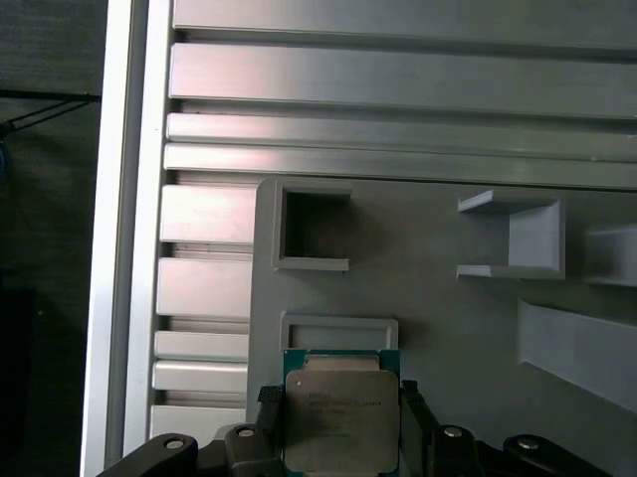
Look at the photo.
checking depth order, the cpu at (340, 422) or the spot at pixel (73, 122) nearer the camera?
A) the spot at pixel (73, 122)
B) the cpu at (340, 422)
B
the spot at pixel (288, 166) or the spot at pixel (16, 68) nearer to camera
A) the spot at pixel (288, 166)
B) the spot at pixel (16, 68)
A
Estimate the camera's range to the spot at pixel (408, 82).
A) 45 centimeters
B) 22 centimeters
B
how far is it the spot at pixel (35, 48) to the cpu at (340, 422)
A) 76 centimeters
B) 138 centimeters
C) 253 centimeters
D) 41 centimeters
B
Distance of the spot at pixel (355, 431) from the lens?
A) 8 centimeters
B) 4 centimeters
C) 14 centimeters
C
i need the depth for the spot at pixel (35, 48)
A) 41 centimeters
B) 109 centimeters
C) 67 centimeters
B
